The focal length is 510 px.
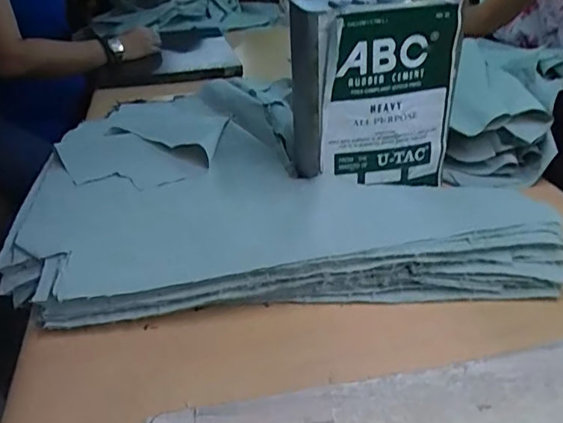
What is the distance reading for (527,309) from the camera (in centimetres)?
44.8

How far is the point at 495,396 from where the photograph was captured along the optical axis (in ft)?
1.204

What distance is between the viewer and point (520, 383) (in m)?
0.377

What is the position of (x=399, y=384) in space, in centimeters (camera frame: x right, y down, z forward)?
(8.7, 12.8, 38.0)

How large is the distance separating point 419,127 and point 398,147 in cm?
2.8

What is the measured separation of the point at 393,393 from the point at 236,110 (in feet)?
1.532

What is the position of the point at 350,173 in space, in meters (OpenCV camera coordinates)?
(0.072, -0.039, 0.539)

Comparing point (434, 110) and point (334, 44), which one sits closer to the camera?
point (334, 44)

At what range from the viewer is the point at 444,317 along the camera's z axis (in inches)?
17.65

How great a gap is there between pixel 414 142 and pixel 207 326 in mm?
277

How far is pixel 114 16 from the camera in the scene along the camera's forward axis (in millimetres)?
1530

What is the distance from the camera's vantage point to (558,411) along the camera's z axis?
1.164 feet

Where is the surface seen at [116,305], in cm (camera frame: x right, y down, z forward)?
(-14.0, 8.0, 43.4)

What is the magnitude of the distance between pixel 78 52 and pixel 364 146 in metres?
0.731

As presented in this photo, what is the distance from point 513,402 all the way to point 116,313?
12.48 inches

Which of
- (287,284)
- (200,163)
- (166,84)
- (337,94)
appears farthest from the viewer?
(166,84)

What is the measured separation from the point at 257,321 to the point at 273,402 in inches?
3.51

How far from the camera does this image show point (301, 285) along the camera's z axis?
1.489 feet

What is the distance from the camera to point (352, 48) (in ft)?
1.544

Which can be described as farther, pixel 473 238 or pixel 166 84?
pixel 166 84

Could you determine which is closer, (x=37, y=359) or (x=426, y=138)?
(x=37, y=359)

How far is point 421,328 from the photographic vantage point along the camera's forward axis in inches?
17.36

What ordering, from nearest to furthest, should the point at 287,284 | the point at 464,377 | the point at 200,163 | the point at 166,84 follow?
the point at 464,377 → the point at 287,284 → the point at 200,163 → the point at 166,84
